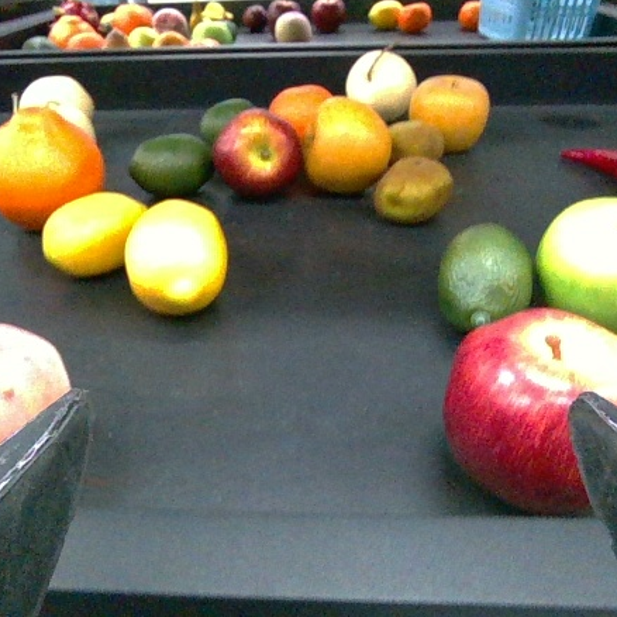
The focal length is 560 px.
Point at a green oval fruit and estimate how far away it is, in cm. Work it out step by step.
Pixel: (173, 162)
Edge pixels: (131, 164), (212, 164)
Apparent size = 212 - 131 = 81 px
Real size ≈ 7.4 cm
Depth = focal length × real size / apparent size = 560 × 7.4 / 81 = 51.2 cm
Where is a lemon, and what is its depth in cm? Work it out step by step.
Pixel: (176, 251)
Edge pixels: (126, 257), (227, 257)
Apparent size = 227 - 126 = 101 px
Real size ≈ 6.8 cm
Depth = focal length × real size / apparent size = 560 × 6.8 / 101 = 37.7 cm
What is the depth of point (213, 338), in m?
0.368
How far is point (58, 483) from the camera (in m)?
0.087
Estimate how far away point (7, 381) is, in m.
0.234
